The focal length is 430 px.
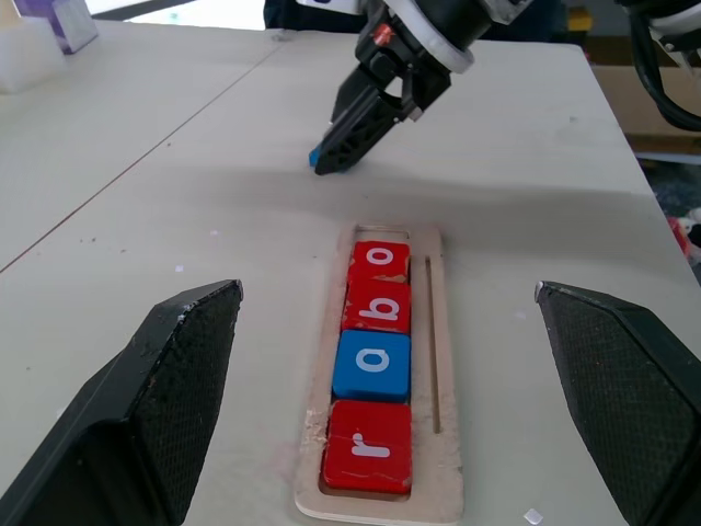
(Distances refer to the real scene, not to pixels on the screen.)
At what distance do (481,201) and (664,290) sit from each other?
0.12 meters

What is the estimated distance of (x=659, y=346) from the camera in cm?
6.6

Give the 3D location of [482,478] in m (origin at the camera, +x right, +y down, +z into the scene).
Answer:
(0.046, 0.075, 0.153)

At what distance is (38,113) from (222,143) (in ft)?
0.63

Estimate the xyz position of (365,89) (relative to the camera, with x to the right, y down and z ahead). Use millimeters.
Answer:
(7, -114, 270)

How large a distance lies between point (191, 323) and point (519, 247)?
0.22m

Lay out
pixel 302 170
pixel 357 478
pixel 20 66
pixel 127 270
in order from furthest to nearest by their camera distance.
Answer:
pixel 20 66 > pixel 302 170 > pixel 127 270 > pixel 357 478

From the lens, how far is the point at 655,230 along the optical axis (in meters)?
0.27

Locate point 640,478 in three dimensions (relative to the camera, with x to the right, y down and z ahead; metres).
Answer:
(0.045, 0.033, 0.067)

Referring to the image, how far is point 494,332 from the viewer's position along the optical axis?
8.02 inches

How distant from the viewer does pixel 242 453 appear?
15.7cm

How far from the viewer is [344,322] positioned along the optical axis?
0.20 metres

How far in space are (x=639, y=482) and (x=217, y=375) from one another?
0.07m

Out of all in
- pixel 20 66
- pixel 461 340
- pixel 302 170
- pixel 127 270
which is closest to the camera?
pixel 461 340

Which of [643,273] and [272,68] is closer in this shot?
[643,273]

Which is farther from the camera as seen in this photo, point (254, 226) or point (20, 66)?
point (20, 66)

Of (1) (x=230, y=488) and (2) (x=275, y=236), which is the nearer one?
(1) (x=230, y=488)

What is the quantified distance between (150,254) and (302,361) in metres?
0.12

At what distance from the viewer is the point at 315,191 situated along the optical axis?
29.3 centimetres

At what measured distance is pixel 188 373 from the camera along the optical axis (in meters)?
0.07

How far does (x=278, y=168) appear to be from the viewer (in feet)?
1.04

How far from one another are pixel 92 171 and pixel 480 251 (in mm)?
277

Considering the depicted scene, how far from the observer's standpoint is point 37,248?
244mm
